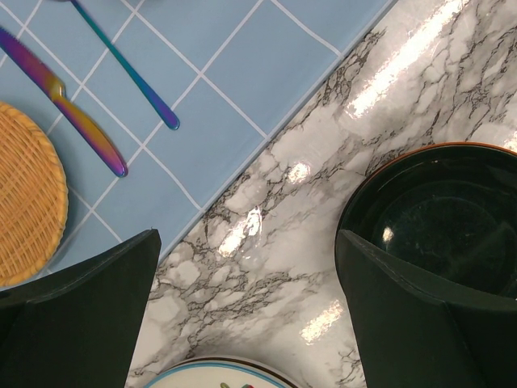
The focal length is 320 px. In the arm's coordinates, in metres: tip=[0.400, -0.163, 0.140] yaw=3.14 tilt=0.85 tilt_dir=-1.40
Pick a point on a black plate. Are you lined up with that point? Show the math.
Black plate: at (437, 208)
Spot straight below the gripper: (281, 214)
Offset right in the picture ≈ 0.115 m
Offset up in the picture ≈ 0.008 m
Picture right, in the arm's axes = (cos(yaw), sin(yaw)) = (cos(3.14), sin(3.14)) = (-1.000, 0.002)
Picture up, in the arm's axes = (-sin(yaw), cos(yaw)) = (-0.002, -1.000)
Move = offset right · picture right + offset up · picture up = 0.115 · (-1.000, 0.002) + 0.008 · (-0.002, -1.000) = (-0.115, -0.008) m
Goal = tip + move = (0.400, -0.163) + (-0.115, -0.008) = (0.285, -0.171) m
Length of the move = √((-0.115)² + (-0.008)²) = 0.115 m
Lined up (within 0.02 m)? 0.115 ≥ 0.02, so no
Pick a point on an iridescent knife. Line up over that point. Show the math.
Iridescent knife: at (24, 58)
Spot straight below the gripper: (281, 214)
Offset right in the picture ≈ -0.242 m
Offset up in the picture ≈ 0.148 m
Picture right, in the arm's axes = (cos(yaw), sin(yaw)) = (cos(3.14), sin(3.14)) = (-1.000, 0.002)
Picture up, in the arm's axes = (-sin(yaw), cos(yaw)) = (-0.002, -1.000)
Move = offset right · picture right + offset up · picture up = -0.242 · (-1.000, 0.002) + 0.148 · (-0.002, -1.000) = (0.242, -0.148) m
Goal = tip + move = (0.400, -0.163) + (0.242, -0.148) = (0.642, -0.311) m
Length of the move = √(0.242² + (-0.148)²) = 0.284 m
Already lined up (within 0.02 m)? 0.284 ≥ 0.02, so no
